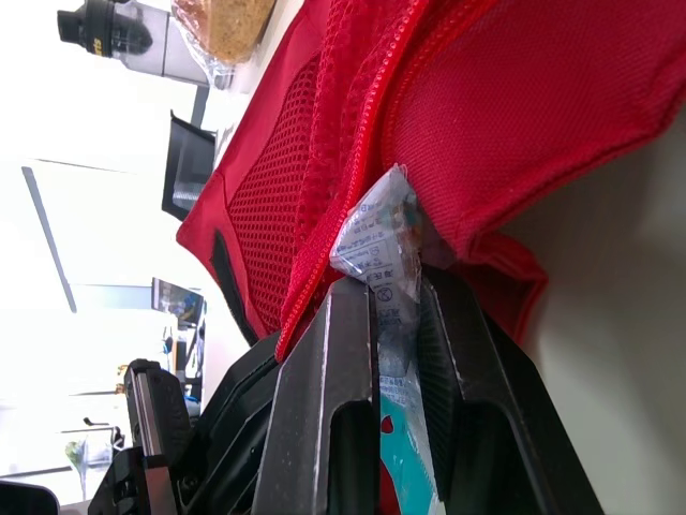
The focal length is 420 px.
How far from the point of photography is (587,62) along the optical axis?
0.211 ft

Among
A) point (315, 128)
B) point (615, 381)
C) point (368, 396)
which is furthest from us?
point (315, 128)

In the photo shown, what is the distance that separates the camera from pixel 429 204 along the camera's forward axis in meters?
0.084

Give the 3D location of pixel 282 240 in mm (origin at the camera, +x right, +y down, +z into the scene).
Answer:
(-23, -7, 153)

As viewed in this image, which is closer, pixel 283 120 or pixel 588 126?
pixel 588 126

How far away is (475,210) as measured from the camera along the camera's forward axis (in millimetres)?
76

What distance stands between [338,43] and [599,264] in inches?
3.43

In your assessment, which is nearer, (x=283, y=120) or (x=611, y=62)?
(x=611, y=62)

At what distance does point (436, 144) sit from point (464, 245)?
0.067 feet

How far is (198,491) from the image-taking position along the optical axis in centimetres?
12.1

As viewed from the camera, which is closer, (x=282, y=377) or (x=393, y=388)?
(x=282, y=377)

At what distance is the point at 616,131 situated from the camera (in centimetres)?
6.2

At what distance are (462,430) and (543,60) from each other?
0.199ft

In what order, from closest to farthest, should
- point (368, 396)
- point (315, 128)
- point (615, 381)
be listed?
point (368, 396)
point (615, 381)
point (315, 128)

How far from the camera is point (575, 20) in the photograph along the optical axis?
6.6 cm

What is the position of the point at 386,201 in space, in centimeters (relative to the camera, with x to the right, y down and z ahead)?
(0.8, -1.1, 7.9)

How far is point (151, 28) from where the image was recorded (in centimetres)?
52.5

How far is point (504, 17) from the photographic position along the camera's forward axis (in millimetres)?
73

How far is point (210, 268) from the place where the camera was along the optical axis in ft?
0.688

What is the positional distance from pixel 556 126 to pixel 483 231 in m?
0.021

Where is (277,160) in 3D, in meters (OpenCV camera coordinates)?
(-0.027, -0.039, 0.164)
